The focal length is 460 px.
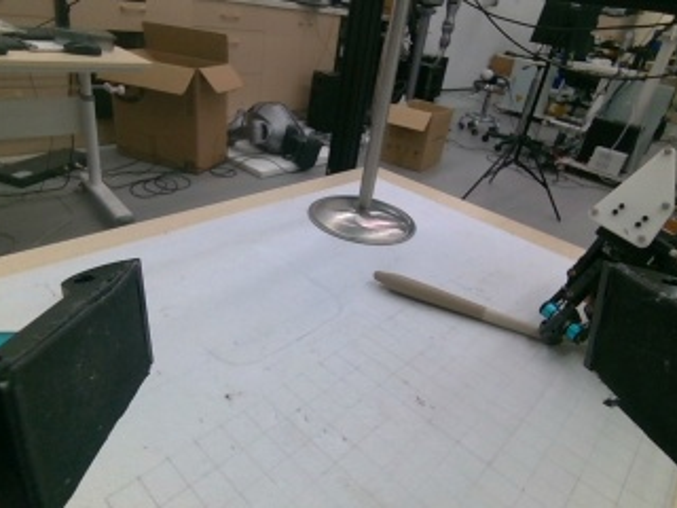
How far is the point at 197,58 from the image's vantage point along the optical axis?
92.32 inches

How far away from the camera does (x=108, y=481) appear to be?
10.39 inches

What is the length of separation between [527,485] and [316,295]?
0.799ft

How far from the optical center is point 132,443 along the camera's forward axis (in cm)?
28.8

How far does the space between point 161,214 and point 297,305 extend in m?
1.698

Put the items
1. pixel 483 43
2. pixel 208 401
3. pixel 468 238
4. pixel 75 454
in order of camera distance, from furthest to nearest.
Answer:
1. pixel 483 43
2. pixel 468 238
3. pixel 208 401
4. pixel 75 454

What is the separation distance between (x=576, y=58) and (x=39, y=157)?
3.548 metres

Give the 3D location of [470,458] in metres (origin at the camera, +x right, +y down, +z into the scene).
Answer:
(0.091, 0.141, 0.320)

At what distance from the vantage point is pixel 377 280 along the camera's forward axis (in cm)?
49.8

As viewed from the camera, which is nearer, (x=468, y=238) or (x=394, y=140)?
(x=468, y=238)

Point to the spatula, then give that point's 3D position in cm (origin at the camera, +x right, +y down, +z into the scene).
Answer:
[445,297], at (10.8, 4.4, 47.3)

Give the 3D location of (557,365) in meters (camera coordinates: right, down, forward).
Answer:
(0.200, 0.102, 0.426)

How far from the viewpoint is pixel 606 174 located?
339.5cm

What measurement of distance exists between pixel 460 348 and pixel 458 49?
461.8cm

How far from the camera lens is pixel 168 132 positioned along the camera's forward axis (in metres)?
2.362

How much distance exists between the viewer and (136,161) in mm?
2447

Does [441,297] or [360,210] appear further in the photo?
[360,210]

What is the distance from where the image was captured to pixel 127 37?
7.801 ft
